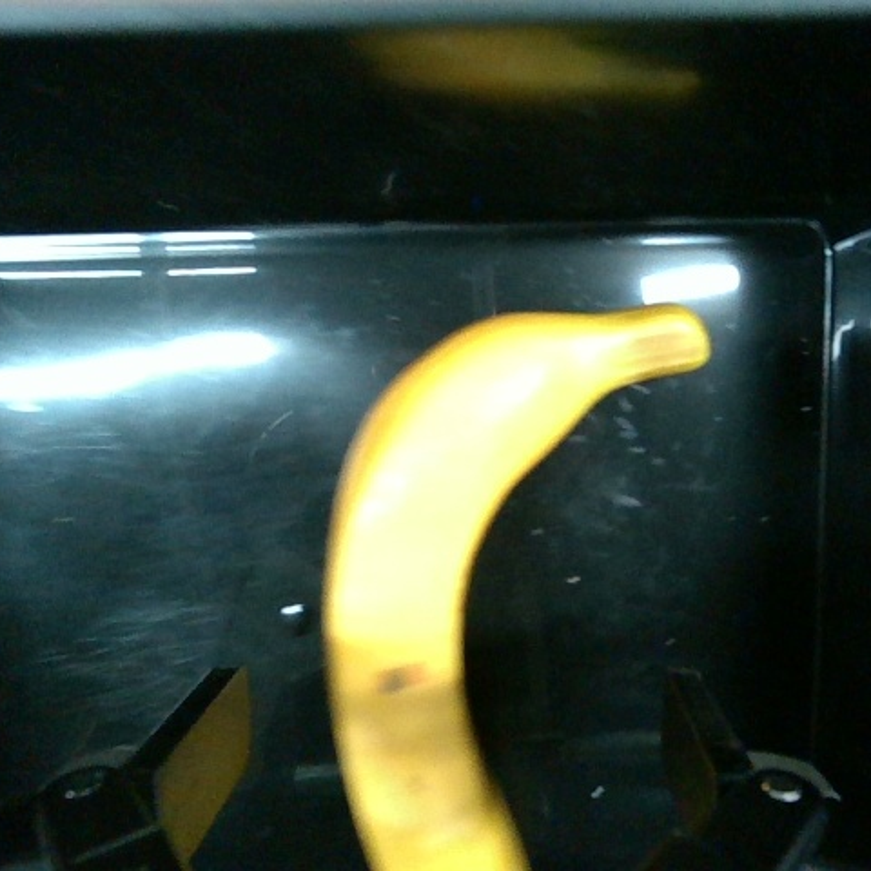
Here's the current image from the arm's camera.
> Would the tool's pointing direction hit within 0.04 meters of the banana?
no
> Give me the range from the camera to the banana. Measure in m. A rough figure will do.
0.16 meters
